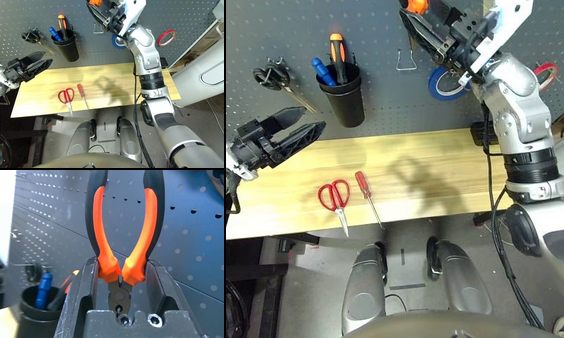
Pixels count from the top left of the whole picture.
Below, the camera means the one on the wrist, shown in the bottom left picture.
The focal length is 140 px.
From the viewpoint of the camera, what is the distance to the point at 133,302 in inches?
8.53

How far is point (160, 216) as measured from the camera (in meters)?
0.09

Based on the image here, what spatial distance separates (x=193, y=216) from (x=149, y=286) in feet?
0.41

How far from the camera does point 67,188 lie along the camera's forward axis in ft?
1.04

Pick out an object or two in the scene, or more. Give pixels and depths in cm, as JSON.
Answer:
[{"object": "orange-and-black pliers", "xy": [134, 265], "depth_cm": 10.0}, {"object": "pegboard", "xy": [196, 240], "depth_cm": 16.5}]

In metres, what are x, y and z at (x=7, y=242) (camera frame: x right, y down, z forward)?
(-0.414, -0.049, 0.564)

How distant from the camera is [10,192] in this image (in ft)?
1.70

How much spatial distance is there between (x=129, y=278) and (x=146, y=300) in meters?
0.12

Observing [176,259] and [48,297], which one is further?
[48,297]

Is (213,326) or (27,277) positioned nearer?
(213,326)

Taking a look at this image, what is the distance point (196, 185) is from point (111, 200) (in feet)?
0.41

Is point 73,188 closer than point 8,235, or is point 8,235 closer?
point 73,188

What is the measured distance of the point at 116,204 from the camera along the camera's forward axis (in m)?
0.23

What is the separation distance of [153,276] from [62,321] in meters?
0.06

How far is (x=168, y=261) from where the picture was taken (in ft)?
0.60

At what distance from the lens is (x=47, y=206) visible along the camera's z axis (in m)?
0.37

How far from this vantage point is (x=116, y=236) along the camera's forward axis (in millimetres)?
234

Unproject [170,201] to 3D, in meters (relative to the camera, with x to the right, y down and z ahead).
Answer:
(0.082, -0.071, 0.182)
